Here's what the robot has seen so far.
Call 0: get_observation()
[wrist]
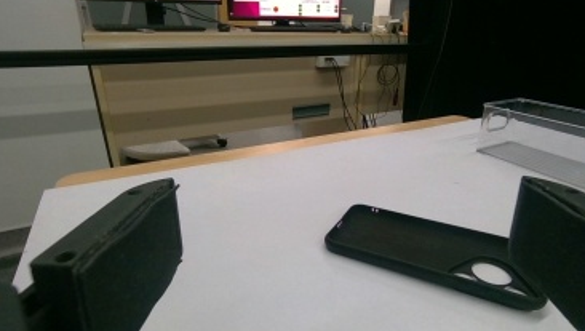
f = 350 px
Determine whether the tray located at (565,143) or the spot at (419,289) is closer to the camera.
spot at (419,289)
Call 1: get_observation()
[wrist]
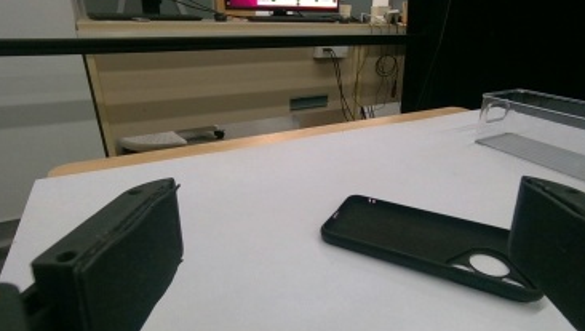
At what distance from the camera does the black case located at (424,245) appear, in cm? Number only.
28.1
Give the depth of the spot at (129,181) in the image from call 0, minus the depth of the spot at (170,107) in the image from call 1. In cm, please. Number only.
-102.7
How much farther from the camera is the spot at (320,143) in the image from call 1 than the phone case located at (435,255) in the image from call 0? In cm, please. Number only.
22.7
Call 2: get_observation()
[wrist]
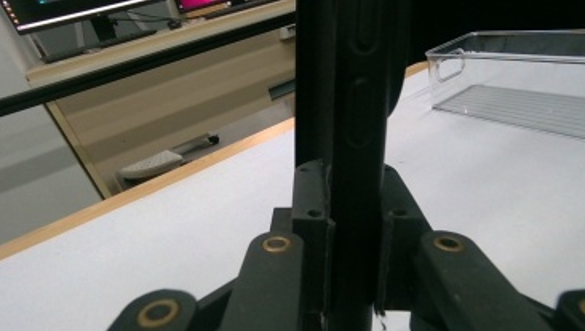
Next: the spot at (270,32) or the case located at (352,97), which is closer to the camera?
case located at (352,97)
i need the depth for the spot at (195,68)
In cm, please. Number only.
141.3
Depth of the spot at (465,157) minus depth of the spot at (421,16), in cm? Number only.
-102.5
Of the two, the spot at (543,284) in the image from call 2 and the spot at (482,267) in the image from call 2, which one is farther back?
spot at (543,284) in the image from call 2
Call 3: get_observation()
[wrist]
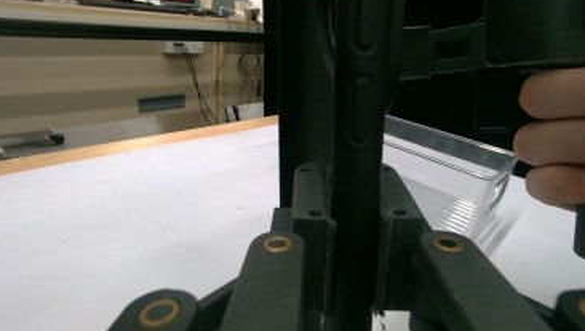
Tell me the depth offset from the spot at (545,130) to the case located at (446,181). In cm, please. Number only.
18.8
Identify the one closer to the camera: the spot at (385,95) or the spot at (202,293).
spot at (385,95)
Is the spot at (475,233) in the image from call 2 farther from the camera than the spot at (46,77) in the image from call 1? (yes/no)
No
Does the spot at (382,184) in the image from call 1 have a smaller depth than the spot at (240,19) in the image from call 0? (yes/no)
Yes
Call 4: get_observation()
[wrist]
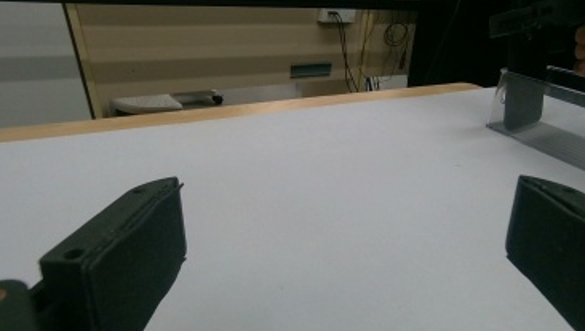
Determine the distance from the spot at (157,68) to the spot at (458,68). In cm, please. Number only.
118.0
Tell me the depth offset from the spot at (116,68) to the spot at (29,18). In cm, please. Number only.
-18.4
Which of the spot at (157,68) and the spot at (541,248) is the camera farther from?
spot at (157,68)
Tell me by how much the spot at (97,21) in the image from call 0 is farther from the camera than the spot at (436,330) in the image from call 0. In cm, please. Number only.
171.8
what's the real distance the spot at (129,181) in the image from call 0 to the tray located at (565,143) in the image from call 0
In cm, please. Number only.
53.2
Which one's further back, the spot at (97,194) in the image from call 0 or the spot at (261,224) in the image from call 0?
spot at (97,194) in the image from call 0
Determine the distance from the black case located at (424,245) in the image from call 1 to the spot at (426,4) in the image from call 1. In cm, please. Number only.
143.0
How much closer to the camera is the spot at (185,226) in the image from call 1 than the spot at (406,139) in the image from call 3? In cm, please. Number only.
11.4
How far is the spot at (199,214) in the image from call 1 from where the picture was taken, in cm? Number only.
32.5
